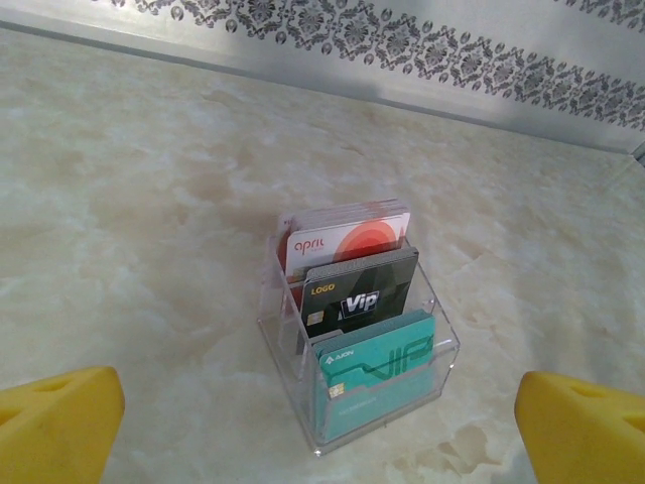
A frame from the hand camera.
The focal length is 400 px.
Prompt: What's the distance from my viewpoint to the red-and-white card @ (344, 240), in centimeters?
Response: Around 24.5 cm.

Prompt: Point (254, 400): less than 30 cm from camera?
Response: Yes.

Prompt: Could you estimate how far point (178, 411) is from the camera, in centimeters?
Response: Around 22.2 cm.

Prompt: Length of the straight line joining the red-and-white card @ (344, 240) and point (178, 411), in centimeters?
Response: I get 13.7 cm.

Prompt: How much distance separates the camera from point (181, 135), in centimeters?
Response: The depth is 37.3 cm.

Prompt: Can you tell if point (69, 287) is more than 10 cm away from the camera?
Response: Yes.

